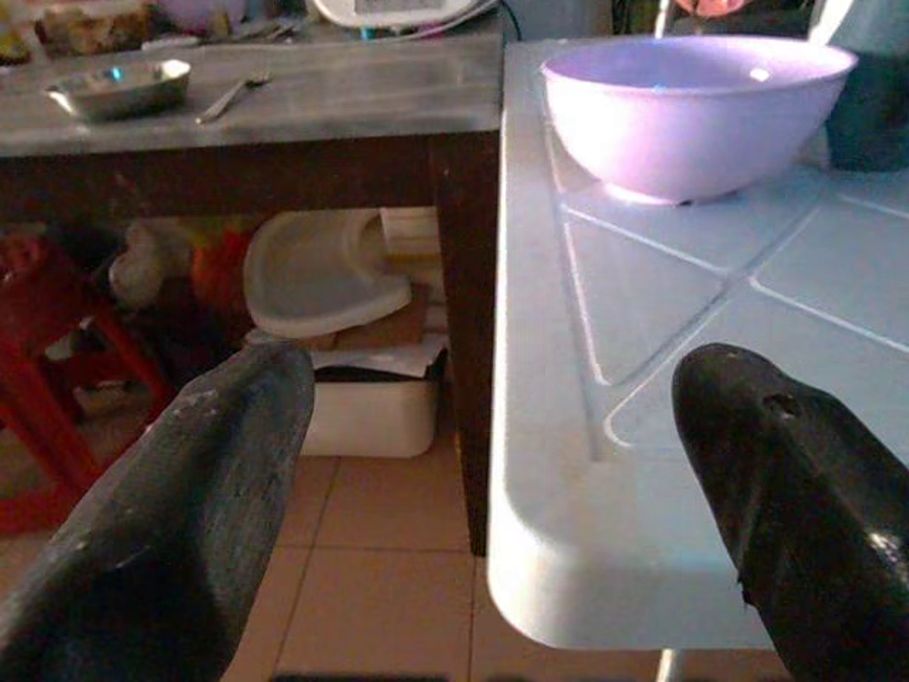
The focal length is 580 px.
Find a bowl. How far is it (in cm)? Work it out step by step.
Pixel: (692, 117)
Opposite edges: (552, 122), (825, 117)
Apparent size = sqrt((825 - 552)^2 + (122 - 117)^2) = 273 px
Physical size: about 12.0 cm
Distance from the camera = focal length * physical size / apparent size = 580 * 12.0 / 273 = 25.5 cm
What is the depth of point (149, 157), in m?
0.53
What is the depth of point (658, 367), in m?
0.19
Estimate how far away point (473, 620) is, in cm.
85.3
